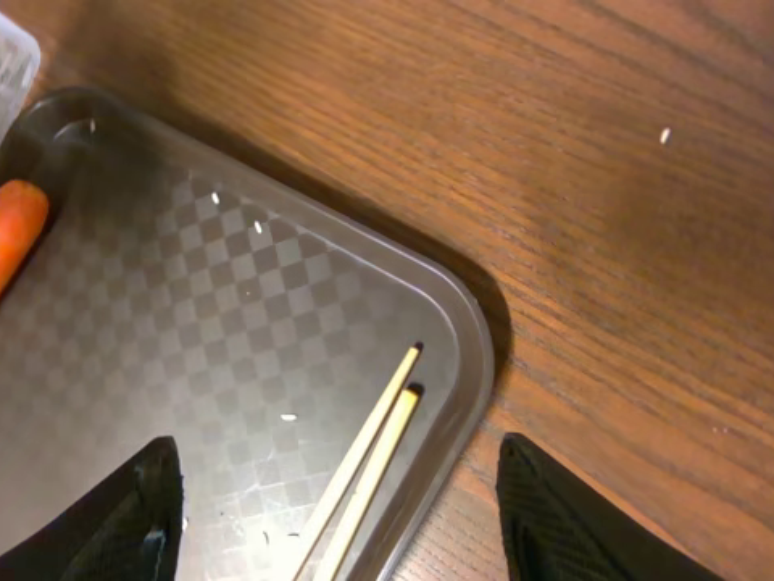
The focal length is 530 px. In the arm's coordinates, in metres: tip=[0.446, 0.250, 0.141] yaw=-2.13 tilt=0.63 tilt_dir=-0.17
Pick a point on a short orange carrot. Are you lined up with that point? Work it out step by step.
Short orange carrot: at (7, 225)
Going straight down, the gripper lands at: (433, 413)
Gap right in the picture ≈ -0.223 m
Gap up in the picture ≈ 0.095 m
Picture right, in the arm's axes = (cos(yaw), sin(yaw)) = (cos(-2.13), sin(-2.13)) = (-0.531, -0.848)
Picture up, in the arm's axes = (-sin(yaw), cos(yaw)) = (0.848, -0.531)
Move = gap right × picture right + gap up × picture up = -0.223 × (-0.531, -0.848) + 0.095 × (0.848, -0.531) = (0.199, 0.139) m
Target = tip + move = (0.446, 0.250) + (0.199, 0.139) = (0.645, 0.389) m
Distance to move = √(0.199² + 0.139²) = 0.243 m
Lined up (within 0.02 m)? 0.243 ≥ 0.02, so no
